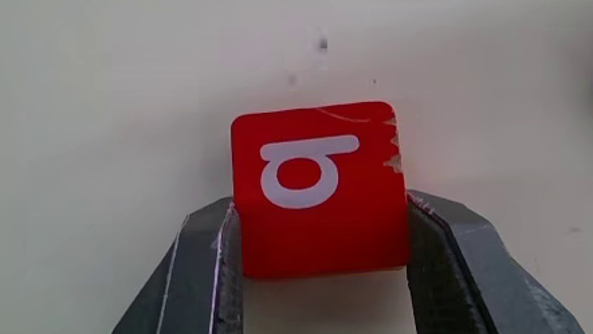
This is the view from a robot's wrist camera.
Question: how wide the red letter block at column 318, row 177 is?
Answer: Approx. 30 mm

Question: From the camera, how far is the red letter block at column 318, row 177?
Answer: Approx. 96 mm

